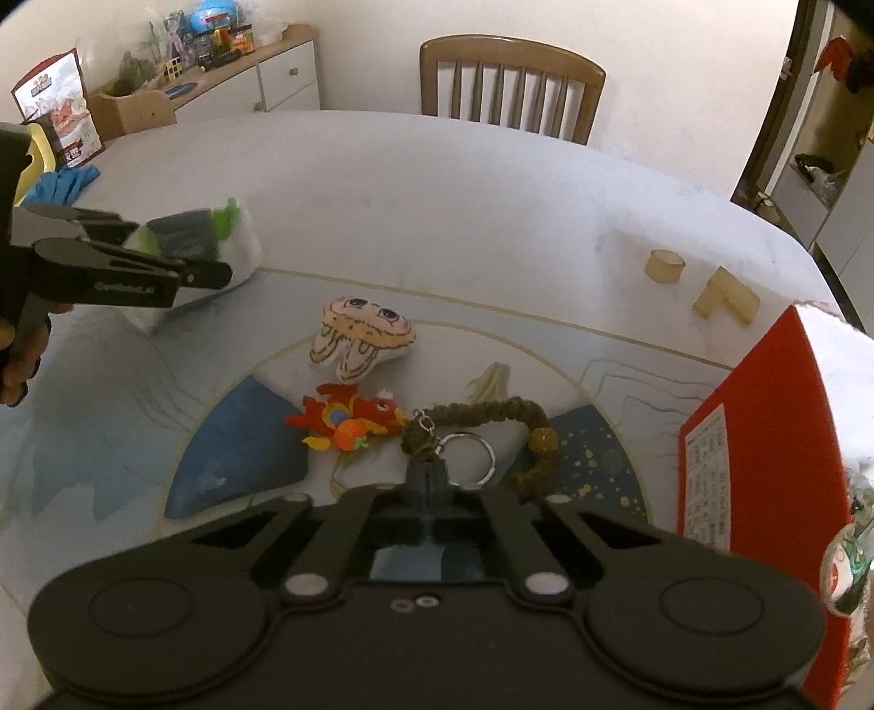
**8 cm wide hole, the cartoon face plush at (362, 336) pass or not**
yes

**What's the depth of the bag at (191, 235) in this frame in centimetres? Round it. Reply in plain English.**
It's roughly 23 cm from the lens.

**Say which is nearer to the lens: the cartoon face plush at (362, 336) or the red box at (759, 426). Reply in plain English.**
It looks like the red box is nearer.

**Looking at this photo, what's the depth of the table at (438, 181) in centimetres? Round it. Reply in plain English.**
It's about 34 cm away.

